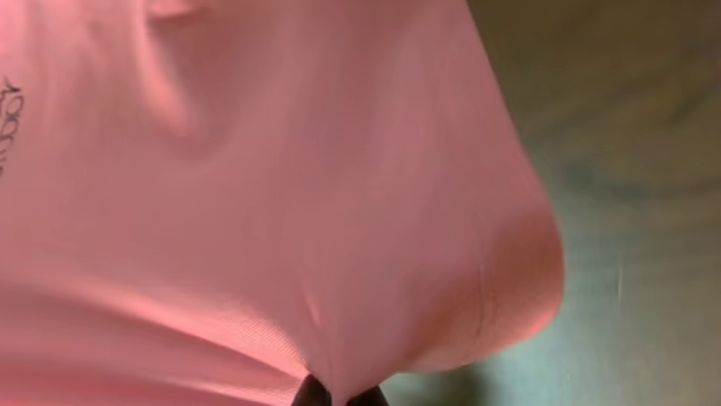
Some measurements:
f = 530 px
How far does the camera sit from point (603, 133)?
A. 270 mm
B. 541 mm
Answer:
A
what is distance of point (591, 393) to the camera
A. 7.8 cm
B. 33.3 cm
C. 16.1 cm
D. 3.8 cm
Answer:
B
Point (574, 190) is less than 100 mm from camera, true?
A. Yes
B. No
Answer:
B
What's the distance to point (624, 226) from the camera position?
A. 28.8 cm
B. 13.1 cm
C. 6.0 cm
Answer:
A
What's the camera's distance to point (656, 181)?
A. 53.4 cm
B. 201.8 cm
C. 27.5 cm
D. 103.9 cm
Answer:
C
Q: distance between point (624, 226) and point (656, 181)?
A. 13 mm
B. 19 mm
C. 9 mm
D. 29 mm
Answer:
D
